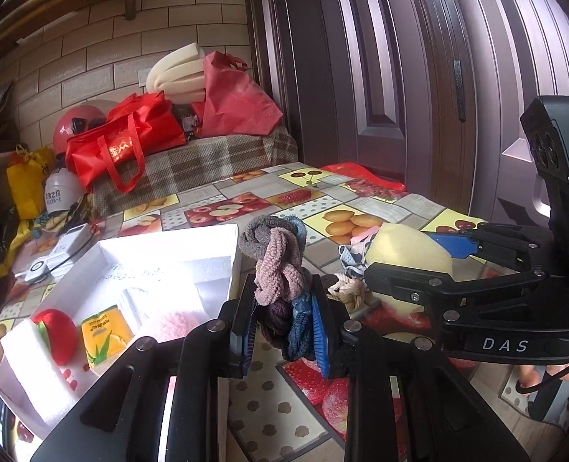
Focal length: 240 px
> Does the camera see point x=351, y=218 at a greater distance than point x=85, y=175? (yes/no)
no
> I need to know: is point x=334, y=329 nearer the camera than point x=128, y=202 is? (yes/no)
yes
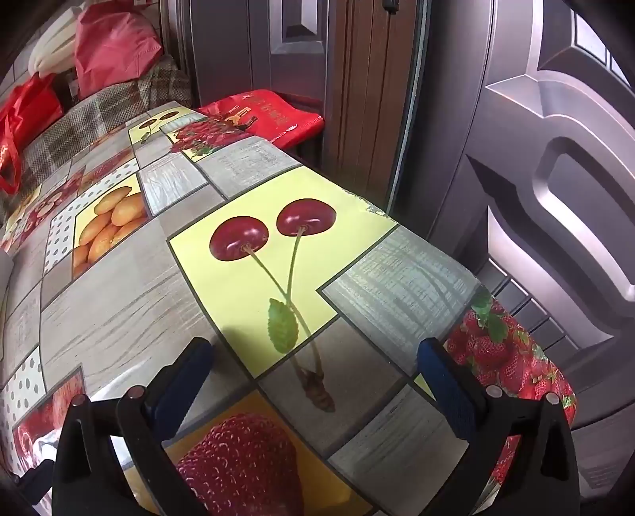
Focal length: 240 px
> Does the camera see point x=480, y=93 at a greater distance than point x=273, y=235? (yes/no)
yes
> I need to know: is point x=272, y=156 nearer the camera than point x=348, y=421 is? (yes/no)
no
